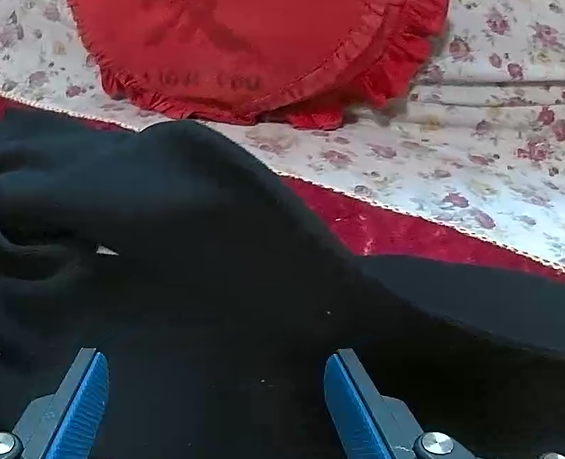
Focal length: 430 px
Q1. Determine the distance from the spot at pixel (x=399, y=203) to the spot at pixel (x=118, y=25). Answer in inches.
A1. Roughly 13in in a straight line.

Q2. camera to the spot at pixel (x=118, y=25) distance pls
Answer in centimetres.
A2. Estimated at 40cm.

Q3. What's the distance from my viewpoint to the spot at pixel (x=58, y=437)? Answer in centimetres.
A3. About 7cm.

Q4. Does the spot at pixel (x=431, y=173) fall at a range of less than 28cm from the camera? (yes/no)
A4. no

